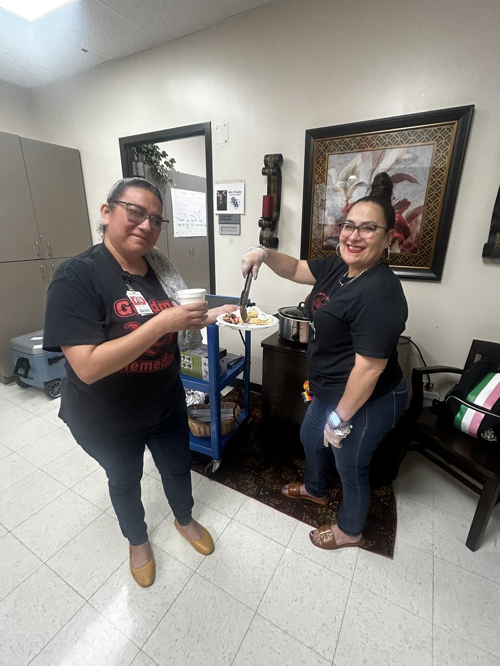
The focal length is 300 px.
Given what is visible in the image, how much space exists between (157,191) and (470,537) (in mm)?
2011

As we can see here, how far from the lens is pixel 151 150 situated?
290cm

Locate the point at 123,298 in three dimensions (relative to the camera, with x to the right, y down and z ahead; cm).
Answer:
(-40, -11, 94)

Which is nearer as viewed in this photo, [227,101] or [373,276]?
[373,276]

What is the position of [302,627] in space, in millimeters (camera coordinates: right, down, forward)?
(199, 1119, 1138)

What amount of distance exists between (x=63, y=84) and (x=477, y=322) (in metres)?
4.02

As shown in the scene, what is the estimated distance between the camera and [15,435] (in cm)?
218

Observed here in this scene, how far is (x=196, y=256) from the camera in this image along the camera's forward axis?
13.4 feet

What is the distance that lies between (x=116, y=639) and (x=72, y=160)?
3.59m

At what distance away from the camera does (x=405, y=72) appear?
64.1 inches

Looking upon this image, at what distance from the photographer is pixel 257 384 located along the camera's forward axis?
2.71 meters

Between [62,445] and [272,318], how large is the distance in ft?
5.70

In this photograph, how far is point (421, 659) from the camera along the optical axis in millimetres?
1053

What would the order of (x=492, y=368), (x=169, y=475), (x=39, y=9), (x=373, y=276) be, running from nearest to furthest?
(x=373, y=276), (x=169, y=475), (x=492, y=368), (x=39, y=9)

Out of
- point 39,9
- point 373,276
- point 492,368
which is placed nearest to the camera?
point 373,276

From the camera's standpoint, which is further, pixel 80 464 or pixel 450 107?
pixel 80 464

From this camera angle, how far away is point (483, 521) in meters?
1.36

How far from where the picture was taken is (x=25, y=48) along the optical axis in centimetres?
235

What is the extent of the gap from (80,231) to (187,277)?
1333 mm

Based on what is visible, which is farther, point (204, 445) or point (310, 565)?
point (204, 445)

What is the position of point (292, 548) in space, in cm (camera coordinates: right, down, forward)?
(20, 102, 142)

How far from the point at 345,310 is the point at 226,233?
163 centimetres

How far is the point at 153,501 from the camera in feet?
5.50
